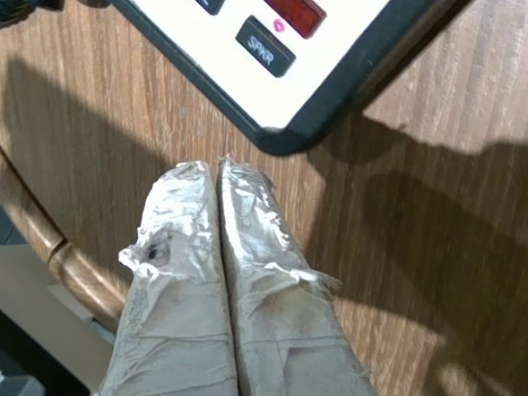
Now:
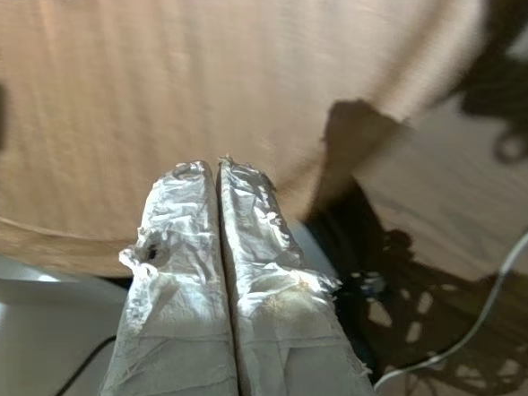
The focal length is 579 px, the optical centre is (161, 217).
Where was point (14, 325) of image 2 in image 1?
out of view
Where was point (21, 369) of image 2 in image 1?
out of view
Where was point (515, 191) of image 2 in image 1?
out of view
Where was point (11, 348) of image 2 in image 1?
out of view
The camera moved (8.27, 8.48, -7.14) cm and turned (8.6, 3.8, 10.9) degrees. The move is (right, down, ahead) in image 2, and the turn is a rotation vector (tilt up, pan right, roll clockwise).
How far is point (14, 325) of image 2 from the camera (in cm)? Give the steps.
Match in image 1: out of view, so can't triangulate
Estimated depth ≈ 33.4 cm
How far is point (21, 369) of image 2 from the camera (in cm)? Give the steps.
Match in image 1: out of view, so can't triangulate
Estimated depth ≈ 36.2 cm
